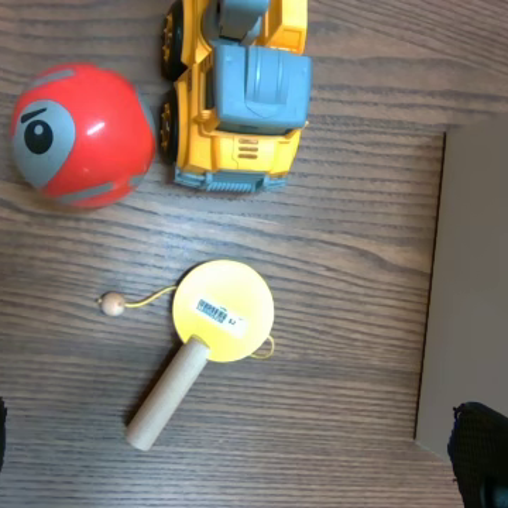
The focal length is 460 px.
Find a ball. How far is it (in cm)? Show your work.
Pixel: (82, 131)
Edge pixels: (11, 135), (154, 135)
Apparent span = 154 - 11 = 143 px
True span ~ 5.4 cm
Distance = focal length * true span / apparent span = 460 * 5.4 / 143 = 17.4 cm
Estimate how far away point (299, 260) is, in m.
0.25
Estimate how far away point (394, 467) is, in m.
0.27
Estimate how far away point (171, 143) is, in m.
0.22
